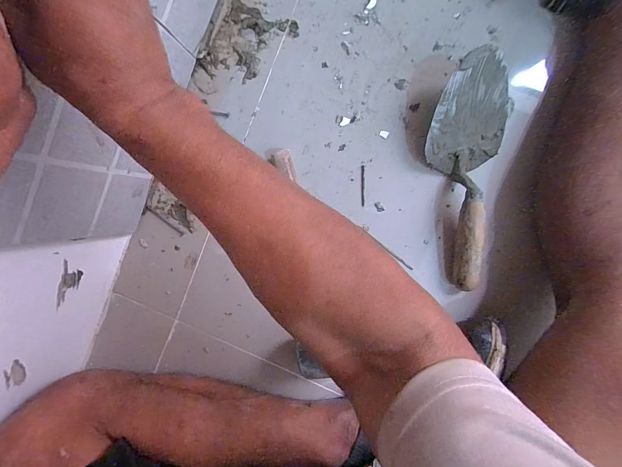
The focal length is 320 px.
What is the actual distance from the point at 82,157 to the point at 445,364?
367 millimetres

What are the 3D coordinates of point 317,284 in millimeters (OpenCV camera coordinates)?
(4, 33, 209)

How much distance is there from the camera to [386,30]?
1.329 feet

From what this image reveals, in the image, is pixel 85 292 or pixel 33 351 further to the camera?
pixel 85 292

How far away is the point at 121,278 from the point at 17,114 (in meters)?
0.33

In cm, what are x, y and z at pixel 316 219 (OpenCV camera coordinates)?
(0.4, -0.9, 21.9)

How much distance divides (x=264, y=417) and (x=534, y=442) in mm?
326

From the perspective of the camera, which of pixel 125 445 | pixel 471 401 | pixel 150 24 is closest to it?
pixel 471 401

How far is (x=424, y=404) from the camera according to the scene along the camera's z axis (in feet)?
0.56

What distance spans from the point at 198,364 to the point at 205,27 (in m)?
0.46

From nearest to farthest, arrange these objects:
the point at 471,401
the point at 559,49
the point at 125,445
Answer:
1. the point at 471,401
2. the point at 125,445
3. the point at 559,49

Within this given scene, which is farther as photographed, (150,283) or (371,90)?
(150,283)

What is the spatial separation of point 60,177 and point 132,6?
197mm

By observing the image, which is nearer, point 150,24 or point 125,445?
point 150,24

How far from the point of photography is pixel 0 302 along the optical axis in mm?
318

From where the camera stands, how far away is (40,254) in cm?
33.7

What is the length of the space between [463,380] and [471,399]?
1.1 cm

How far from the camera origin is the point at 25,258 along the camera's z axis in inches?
12.65

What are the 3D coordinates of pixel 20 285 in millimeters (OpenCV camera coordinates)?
(-298, 53, 330)

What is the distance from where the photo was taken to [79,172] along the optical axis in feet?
1.06

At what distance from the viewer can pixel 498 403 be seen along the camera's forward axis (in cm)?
17.0

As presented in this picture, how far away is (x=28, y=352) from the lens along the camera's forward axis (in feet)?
1.24

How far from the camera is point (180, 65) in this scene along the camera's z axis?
0.40 m
